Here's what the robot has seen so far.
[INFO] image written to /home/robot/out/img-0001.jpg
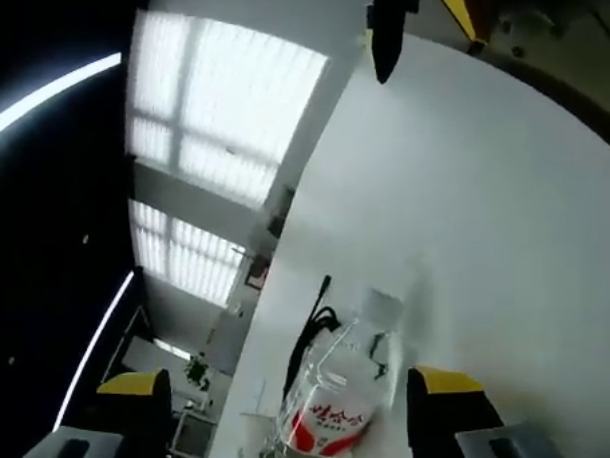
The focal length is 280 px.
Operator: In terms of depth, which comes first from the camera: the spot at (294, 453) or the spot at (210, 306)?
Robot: the spot at (294, 453)
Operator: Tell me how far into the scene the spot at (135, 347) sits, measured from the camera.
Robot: about 4.97 m
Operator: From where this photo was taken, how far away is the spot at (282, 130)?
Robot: about 2.35 m
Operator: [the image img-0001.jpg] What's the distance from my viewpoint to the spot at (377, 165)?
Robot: about 0.39 m
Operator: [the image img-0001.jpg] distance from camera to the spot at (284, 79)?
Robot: about 2.01 m
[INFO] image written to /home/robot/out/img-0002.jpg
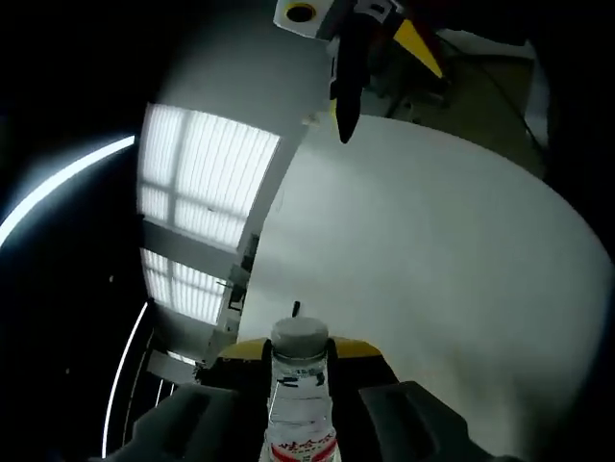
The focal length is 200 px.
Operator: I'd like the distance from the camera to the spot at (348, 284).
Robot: about 0.23 m
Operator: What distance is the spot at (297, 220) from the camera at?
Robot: about 0.60 m
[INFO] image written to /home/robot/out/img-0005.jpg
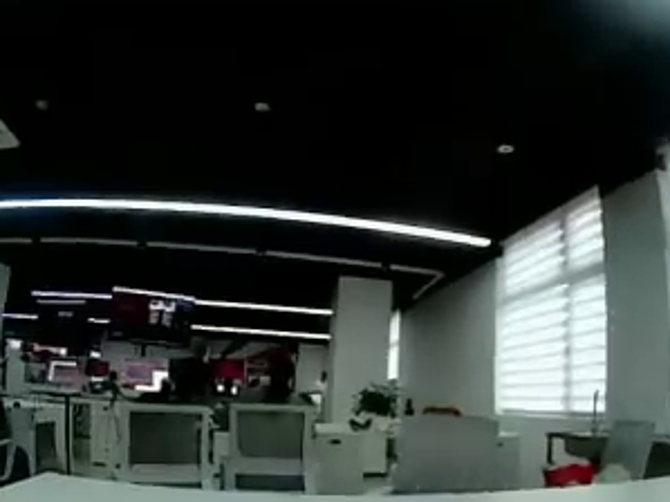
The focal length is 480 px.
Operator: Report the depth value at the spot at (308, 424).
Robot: about 2.51 m
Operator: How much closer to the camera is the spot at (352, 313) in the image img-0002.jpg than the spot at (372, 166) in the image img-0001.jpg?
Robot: 0.21 m
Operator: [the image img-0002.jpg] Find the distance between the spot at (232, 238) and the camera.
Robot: about 2.75 m
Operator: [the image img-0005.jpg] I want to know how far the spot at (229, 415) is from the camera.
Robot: about 2.46 m
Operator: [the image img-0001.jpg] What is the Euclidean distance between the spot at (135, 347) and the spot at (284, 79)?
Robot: about 5.90 m
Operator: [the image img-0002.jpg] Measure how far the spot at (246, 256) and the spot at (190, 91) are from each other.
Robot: about 2.03 m
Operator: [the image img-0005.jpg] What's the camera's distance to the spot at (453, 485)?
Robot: about 2.04 m
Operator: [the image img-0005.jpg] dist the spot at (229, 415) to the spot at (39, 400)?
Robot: about 2.12 m
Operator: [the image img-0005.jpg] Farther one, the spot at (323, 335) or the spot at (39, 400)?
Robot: the spot at (323, 335)
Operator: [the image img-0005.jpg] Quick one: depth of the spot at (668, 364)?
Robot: about 2.32 m
